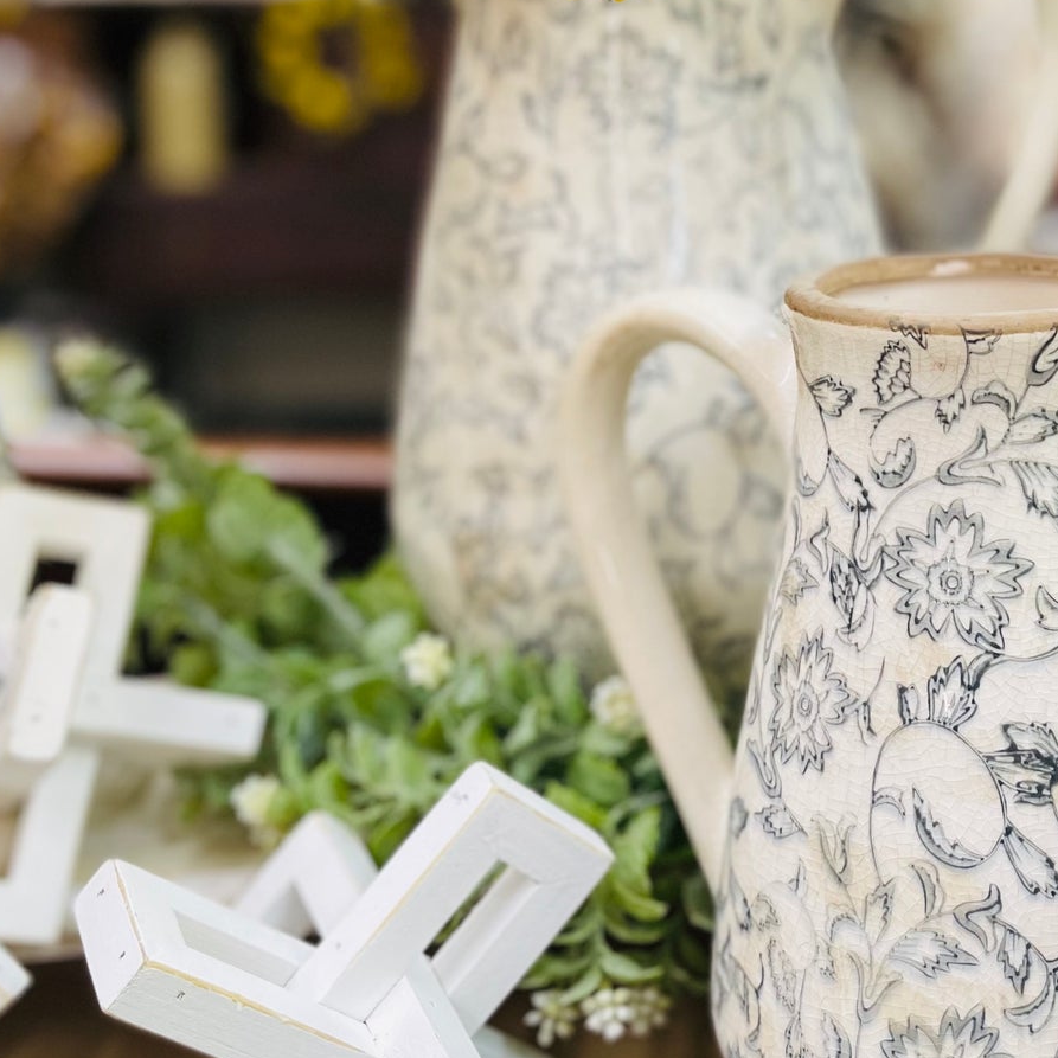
Weighing the green foliage sprig at (x=393, y=701) against the pitcher handle at (x=627, y=532) for camera distance, the nearer is the pitcher handle.
The width of the pitcher handle at (x=627, y=532) is 50 mm.
As the crow flies, the white ceramic pitcher at (x=961, y=750) to the pitcher handle at (x=627, y=532) is 106 mm.
The overall length of the pitcher handle at (x=627, y=532) works out to 129 mm.
The depth of the white ceramic pitcher at (x=961, y=750) is 585 mm.
